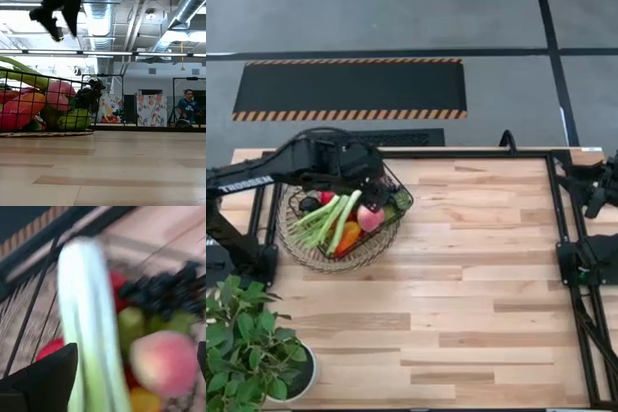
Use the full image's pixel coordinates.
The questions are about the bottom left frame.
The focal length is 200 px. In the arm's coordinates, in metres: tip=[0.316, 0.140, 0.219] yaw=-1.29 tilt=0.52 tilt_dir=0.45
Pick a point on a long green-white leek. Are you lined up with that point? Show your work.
Long green-white leek: at (85, 321)
Going straight down, the gripper lands at: (139, 350)
Offset right in the picture ~ -0.056 m
Offset up in the picture ~ 0.031 m
Picture right, in the arm's axes = (cos(yaw), sin(yaw)) = (cos(-1.29), sin(-1.29)) = (0.277, -0.961)
Picture up, in the arm's axes = (-sin(yaw), cos(yaw)) = (0.961, 0.277)
Move = offset right * picture right + offset up * picture up = -0.056 * (0.277, -0.961) + 0.031 * (0.961, 0.277) = (0.014, 0.062) m
New position = tip + move = (0.316, 0.140) + (0.014, 0.062) = (0.330, 0.202) m
Length of the move = sqrt(0.014**2 + 0.062**2) = 0.064 m
Lined up (within 0.02 m)? 0.064 >= 0.02, so no
